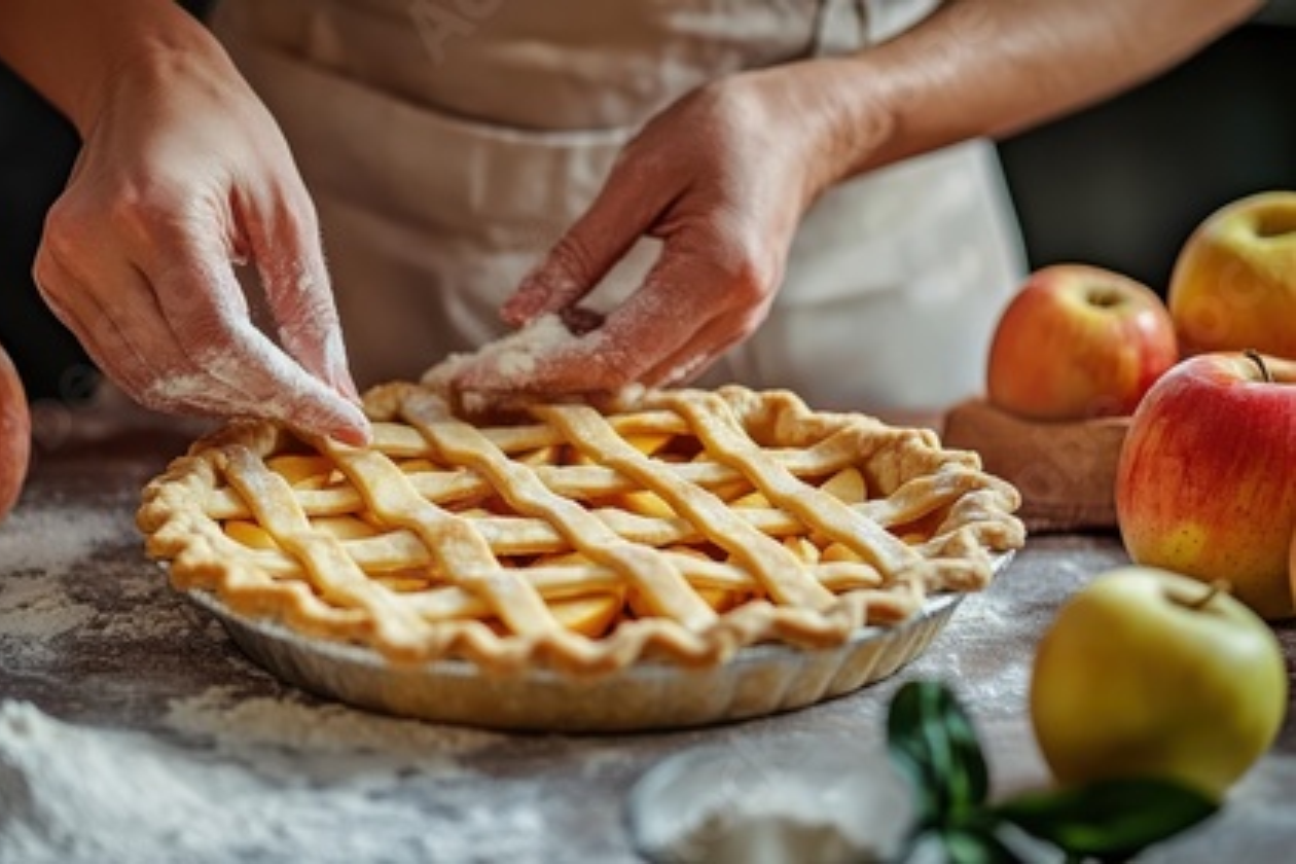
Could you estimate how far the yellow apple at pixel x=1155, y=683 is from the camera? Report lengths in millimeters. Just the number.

831

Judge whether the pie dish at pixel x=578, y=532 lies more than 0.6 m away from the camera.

Yes.

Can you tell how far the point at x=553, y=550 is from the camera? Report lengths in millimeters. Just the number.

963

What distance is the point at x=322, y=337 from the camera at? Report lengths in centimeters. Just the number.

100.9

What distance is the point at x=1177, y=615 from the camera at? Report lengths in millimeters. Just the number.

840

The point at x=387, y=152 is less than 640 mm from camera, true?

No.

